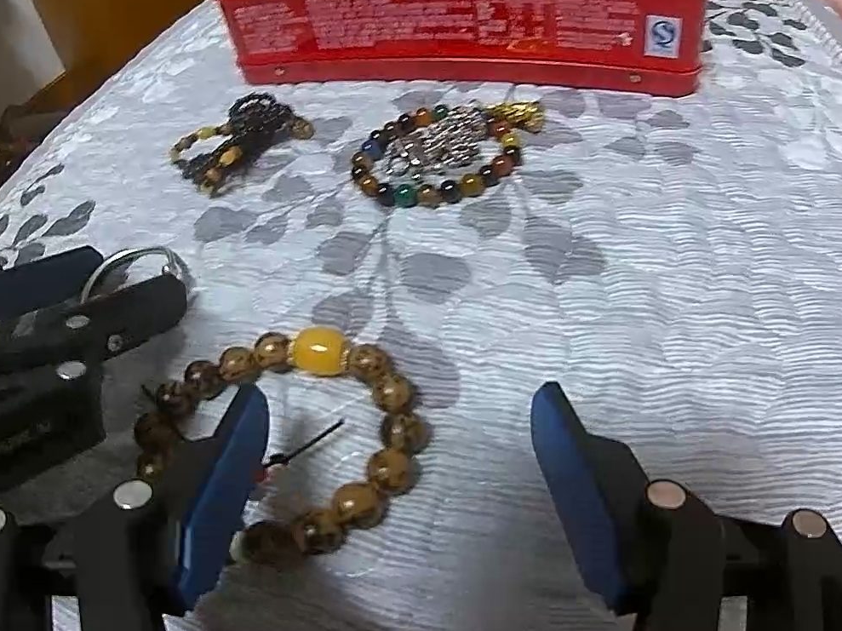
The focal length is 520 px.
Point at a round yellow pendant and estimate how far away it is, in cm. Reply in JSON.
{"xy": [321, 347], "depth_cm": 13.9}
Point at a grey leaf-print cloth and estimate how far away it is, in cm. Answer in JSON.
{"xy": [761, 281], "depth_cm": 13.7}
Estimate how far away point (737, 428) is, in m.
0.11
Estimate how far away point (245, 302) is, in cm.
16.7
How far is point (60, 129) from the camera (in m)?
0.30
